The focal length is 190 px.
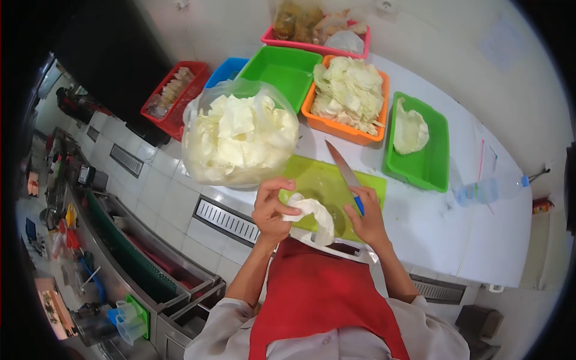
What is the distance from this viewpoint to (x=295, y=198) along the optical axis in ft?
1.035

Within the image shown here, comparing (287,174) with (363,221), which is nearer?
(363,221)

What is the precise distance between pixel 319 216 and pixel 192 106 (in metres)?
0.306

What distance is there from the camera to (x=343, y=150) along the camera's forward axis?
0.563 metres

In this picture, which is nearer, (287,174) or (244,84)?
(244,84)

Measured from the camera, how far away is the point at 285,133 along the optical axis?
1.224ft

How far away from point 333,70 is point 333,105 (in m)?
0.108

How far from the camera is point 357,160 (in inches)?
21.94

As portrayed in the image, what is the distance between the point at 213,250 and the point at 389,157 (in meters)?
1.602

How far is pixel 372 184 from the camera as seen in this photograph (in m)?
0.528

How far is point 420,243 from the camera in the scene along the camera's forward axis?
0.484 metres

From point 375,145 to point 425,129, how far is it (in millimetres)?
183

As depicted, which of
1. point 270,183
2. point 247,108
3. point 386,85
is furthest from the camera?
point 386,85

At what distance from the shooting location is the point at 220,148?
36.9cm

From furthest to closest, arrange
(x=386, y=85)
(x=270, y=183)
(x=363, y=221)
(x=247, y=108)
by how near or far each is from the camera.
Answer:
(x=386, y=85) → (x=363, y=221) → (x=247, y=108) → (x=270, y=183)

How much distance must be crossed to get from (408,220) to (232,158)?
1.743ft

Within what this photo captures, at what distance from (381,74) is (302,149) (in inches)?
15.75

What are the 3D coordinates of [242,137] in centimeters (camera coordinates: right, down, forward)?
(-11.4, -10.6, 35.5)

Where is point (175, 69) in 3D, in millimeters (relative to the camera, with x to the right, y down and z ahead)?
(-1224, -1191, 1235)

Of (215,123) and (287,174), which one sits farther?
(287,174)

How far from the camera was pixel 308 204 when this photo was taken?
30.0 cm

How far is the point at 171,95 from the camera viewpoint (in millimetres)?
1253

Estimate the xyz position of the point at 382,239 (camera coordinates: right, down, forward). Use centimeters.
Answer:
(18.9, 11.2, 37.1)
